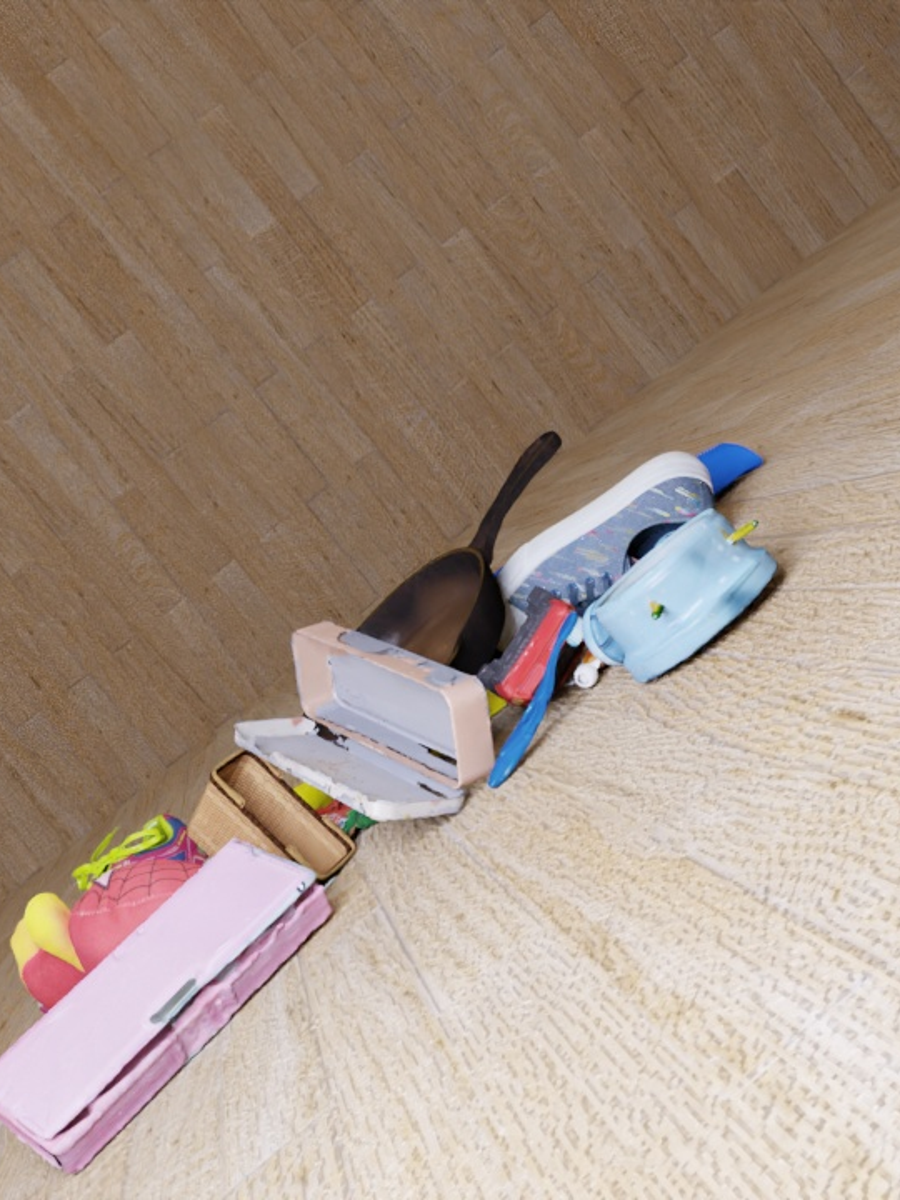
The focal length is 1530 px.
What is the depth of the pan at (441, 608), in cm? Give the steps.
Edges: (544, 431), (465, 785)
Actual span across the line of sight ~ 29.9 cm
Span in the image = sqrt((544 - 465)**2 + (785 - 431)**2) = 363 px
Depth = focal length * actual span / span in the image = 1530 * 29.9 / 363 = 126.0 cm
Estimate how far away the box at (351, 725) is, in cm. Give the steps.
Edges: (241, 723), (455, 813)
Actual span across the line of sight ~ 16.4 cm
Span in the image = sqrt((455 - 241)**2 + (813 - 723)**2) = 232 px
Depth = focal length * actual span / span in the image = 1530 * 16.4 / 232 = 108.2 cm
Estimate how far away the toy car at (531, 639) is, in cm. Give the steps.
Edges: (560, 598), (498, 696)
Actual span across the line of sight ~ 8.6 cm
Span in the image = sqrt((560 - 498)**2 + (696 - 598)**2) = 116 px
Depth = focal length * actual span / span in the image = 1530 * 8.6 / 116 = 113.4 cm
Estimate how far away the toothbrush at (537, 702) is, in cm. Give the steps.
Edges: (579, 615), (496, 786)
Actual span across the line of sight ~ 12.6 cm
Span in the image = sqrt((579 - 496)**2 + (786 - 615)**2) = 190 px
Depth = focal length * actual span / span in the image = 1530 * 12.6 / 190 = 101.5 cm
